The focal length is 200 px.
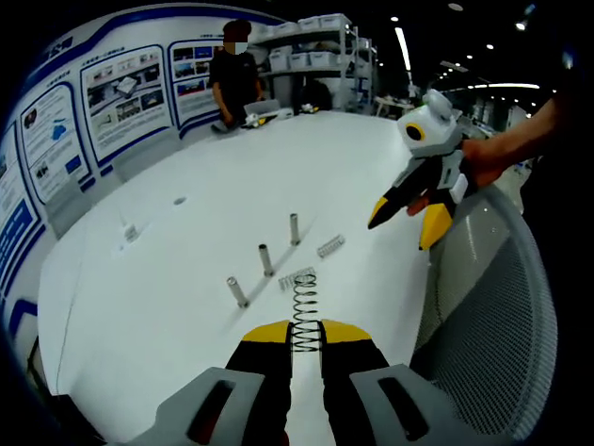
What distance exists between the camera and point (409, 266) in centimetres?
28.3

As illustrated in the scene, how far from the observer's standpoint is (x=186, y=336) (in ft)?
0.686

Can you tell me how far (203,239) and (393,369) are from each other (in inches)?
14.76

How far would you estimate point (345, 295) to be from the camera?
0.256m

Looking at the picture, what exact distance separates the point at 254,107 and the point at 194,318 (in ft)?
5.109

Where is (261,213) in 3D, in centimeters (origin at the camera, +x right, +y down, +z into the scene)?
(-7.5, -2.0, 41.3)

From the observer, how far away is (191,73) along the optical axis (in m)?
1.554

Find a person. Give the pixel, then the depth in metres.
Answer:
(237,77), 1.213 metres

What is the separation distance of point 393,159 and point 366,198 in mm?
321

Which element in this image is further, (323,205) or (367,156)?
(367,156)

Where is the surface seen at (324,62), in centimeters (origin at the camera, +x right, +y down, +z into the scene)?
(31.8, -194.6, 183.0)

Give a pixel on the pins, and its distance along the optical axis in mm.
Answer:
[265, 260], 268 mm

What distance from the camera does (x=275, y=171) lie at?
57.2 cm

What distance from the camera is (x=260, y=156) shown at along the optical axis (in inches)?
26.85

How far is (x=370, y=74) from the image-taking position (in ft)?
8.151

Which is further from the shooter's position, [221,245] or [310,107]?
[310,107]

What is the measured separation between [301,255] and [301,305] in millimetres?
91

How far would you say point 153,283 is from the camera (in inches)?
10.81

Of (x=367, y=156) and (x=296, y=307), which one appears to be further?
(x=367, y=156)
